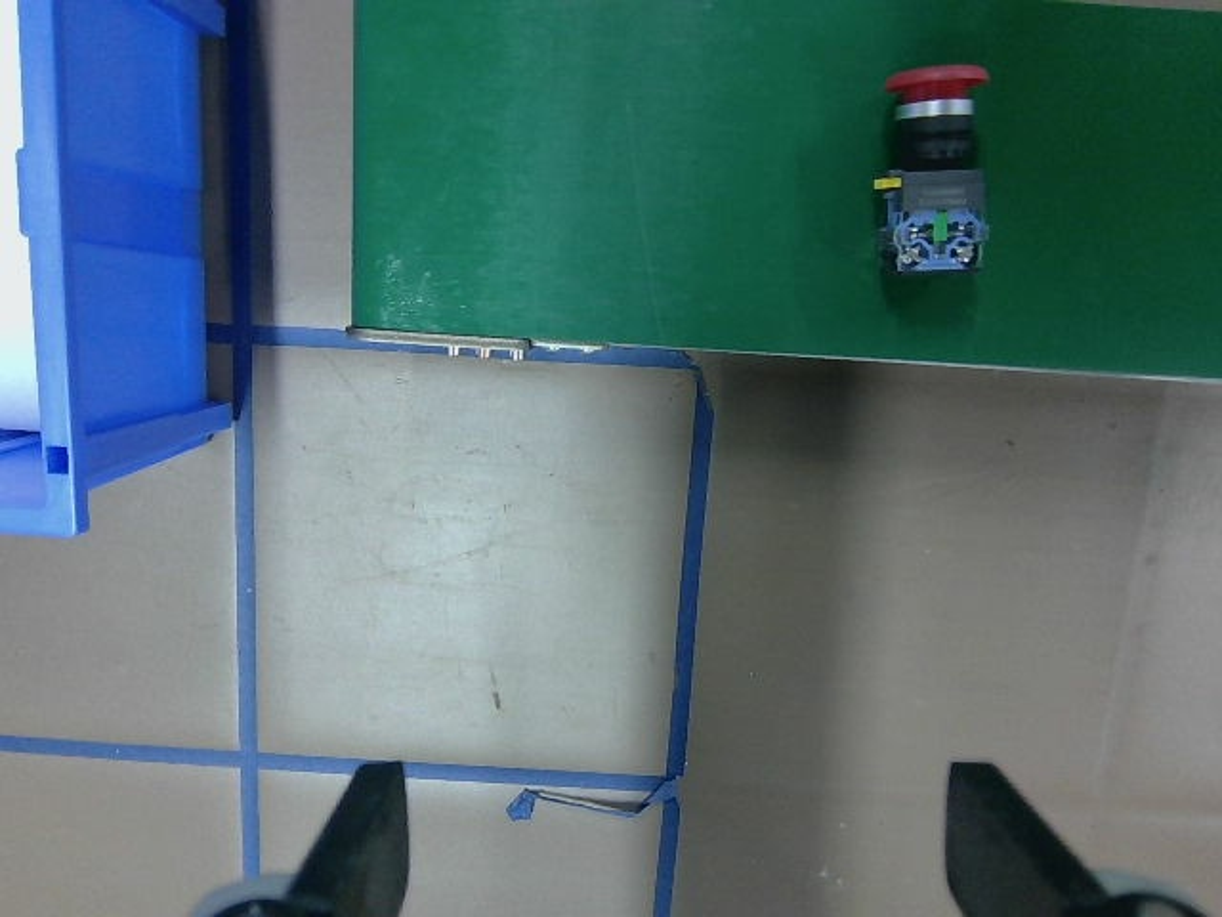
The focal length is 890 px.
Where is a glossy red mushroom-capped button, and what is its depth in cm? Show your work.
Location: (948, 81)
Edges: (887, 87), (987, 78)
Apparent size = √((987 − 887)² + (87 − 78)²) = 100 px
True size ≈ 3.8 cm
Depth = focal length × true size / apparent size = 890 × 3.8 / 100 = 33.8 cm
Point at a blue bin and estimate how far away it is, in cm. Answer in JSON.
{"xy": [107, 163], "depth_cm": 35.1}
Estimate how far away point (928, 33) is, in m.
0.36
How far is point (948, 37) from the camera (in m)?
0.36
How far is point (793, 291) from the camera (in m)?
0.38
